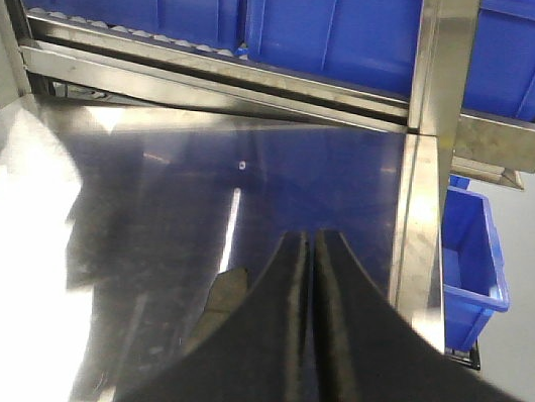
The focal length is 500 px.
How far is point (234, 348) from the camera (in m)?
0.070
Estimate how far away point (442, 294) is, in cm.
43.4
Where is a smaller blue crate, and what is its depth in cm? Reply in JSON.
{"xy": [473, 301], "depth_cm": 103.6}
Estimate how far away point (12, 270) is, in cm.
44.6
